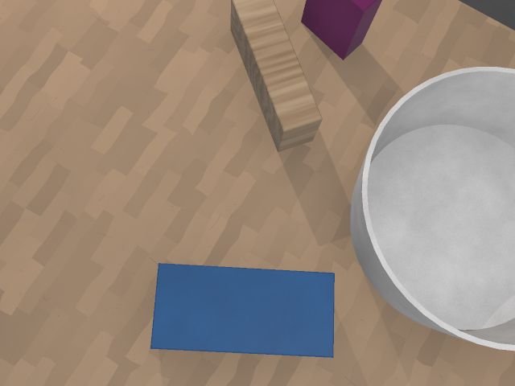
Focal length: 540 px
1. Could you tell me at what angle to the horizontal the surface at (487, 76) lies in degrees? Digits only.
84
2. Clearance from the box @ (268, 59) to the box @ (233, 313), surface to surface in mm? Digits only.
97
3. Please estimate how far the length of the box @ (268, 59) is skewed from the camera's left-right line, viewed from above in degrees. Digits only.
70
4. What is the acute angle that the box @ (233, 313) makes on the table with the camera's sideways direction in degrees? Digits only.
3
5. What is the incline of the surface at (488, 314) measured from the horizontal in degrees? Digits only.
0
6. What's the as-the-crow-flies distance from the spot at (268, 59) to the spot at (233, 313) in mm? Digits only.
182
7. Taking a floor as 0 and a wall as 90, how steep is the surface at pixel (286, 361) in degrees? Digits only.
0
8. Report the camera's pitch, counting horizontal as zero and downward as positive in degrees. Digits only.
75
